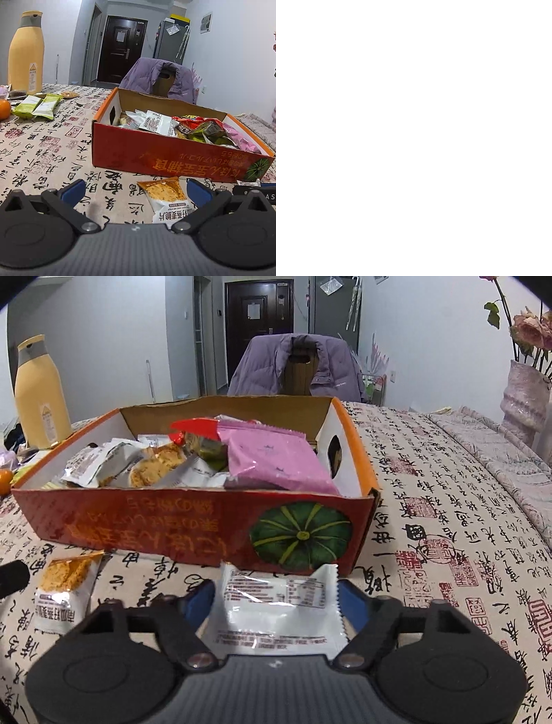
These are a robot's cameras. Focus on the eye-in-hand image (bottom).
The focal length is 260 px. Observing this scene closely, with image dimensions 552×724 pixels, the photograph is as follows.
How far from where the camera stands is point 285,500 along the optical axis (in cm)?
13.0

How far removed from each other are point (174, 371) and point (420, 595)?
2993 mm

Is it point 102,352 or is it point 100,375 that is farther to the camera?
point 100,375

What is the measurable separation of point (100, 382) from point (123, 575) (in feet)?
10.553

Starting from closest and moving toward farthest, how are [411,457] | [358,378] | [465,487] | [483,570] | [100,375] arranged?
[483,570] < [465,487] < [411,457] < [358,378] < [100,375]

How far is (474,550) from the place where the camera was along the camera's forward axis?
187 mm

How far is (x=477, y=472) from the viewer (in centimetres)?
31.0

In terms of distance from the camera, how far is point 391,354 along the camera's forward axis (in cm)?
141.7

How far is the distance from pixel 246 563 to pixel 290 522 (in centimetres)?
4.9

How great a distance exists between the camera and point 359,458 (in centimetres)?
16.0

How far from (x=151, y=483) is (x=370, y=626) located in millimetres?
218

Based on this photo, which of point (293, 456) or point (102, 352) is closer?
point (293, 456)

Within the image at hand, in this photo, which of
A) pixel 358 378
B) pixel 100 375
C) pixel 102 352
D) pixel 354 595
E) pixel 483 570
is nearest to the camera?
pixel 354 595

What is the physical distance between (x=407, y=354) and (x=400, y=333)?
22.2cm

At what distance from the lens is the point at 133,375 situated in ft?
6.975

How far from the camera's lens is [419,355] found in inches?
41.14

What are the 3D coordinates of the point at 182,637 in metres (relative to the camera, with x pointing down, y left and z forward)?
(0.032, 0.027, 0.066)

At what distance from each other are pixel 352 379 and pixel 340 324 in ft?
6.489

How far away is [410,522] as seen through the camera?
219mm

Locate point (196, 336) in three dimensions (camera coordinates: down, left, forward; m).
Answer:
(-2.503, 1.067, 2.607)

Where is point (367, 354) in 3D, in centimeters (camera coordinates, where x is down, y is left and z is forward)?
(-161.6, -86.0, 192.1)

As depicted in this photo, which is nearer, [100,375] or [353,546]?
[353,546]

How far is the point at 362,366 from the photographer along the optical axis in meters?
2.129
